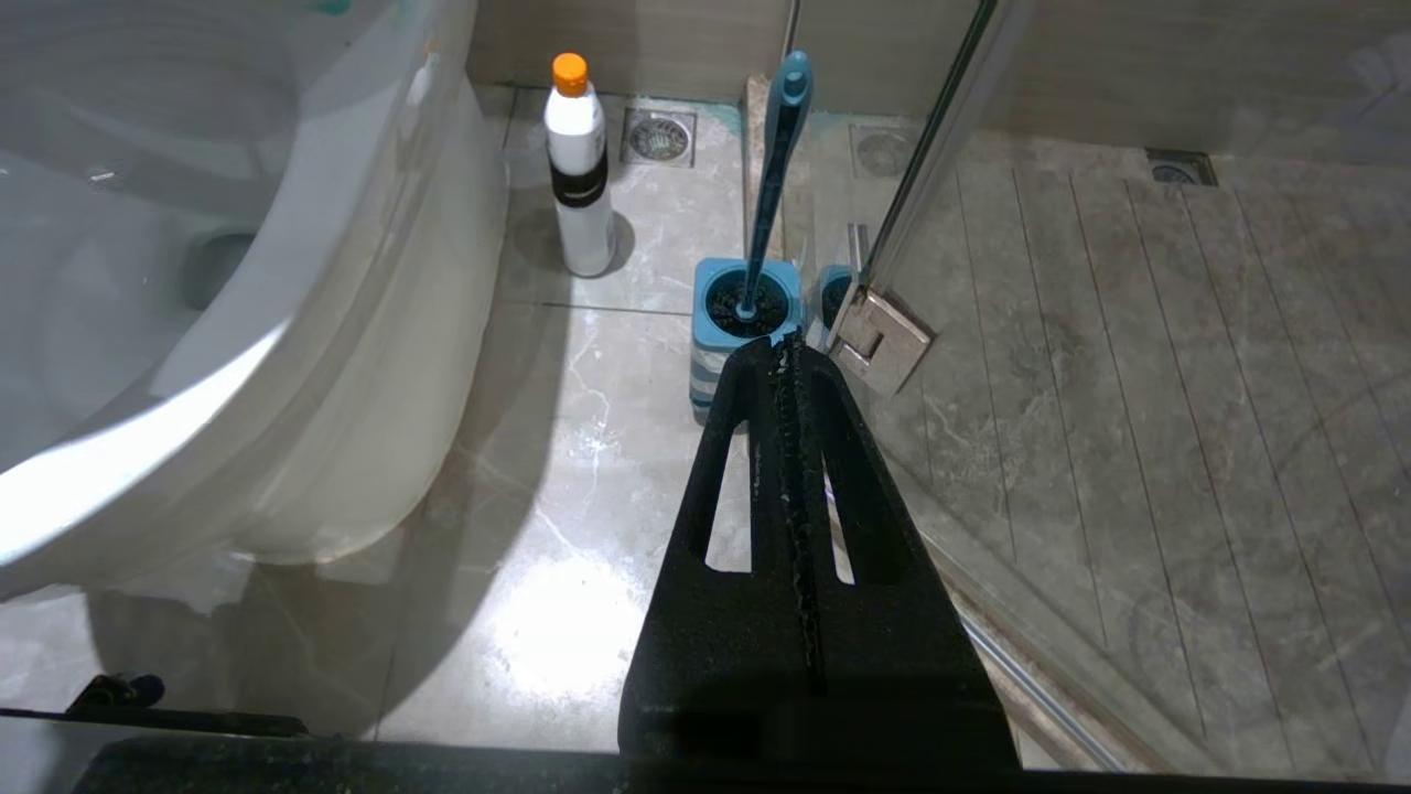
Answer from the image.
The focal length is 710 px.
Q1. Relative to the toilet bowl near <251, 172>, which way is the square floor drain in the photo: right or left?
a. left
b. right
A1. b

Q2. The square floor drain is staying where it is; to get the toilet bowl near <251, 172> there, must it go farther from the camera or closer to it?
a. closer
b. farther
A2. b

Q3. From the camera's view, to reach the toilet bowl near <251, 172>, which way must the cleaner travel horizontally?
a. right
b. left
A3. b

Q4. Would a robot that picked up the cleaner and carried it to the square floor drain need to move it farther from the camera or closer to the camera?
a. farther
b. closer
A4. a

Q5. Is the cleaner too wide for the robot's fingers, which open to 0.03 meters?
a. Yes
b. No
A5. a

